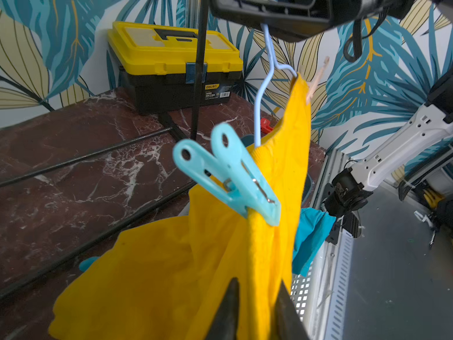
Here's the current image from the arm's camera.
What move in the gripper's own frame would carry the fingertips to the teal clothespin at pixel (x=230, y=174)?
Left 1.0 centimetres, up 5.1 centimetres, forward 0.9 centimetres.
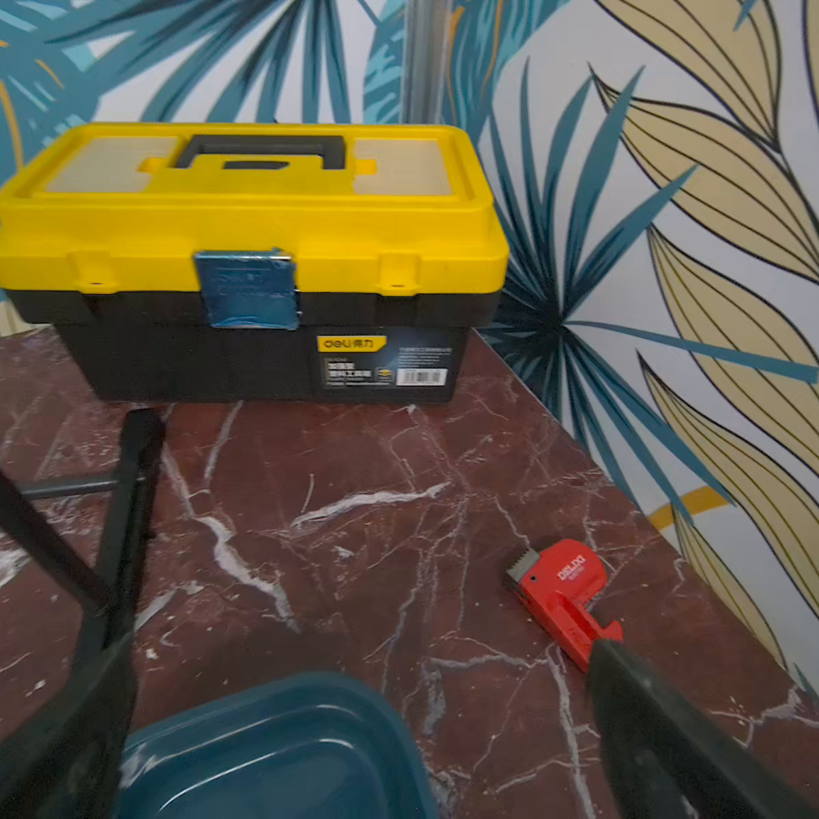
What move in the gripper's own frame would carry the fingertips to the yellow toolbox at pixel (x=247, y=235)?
Left 7.8 centimetres, up 4.5 centimetres, forward 25.7 centimetres.
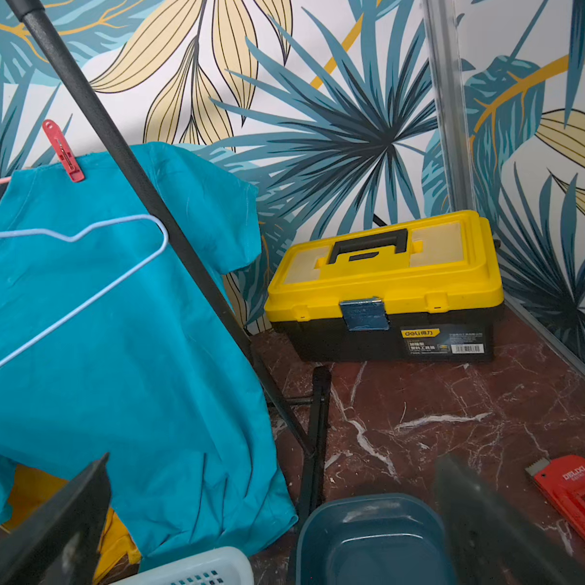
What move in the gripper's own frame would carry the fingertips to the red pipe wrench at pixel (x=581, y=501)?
Right 32.0 centimetres, down 24.8 centimetres, forward 15.2 centimetres.
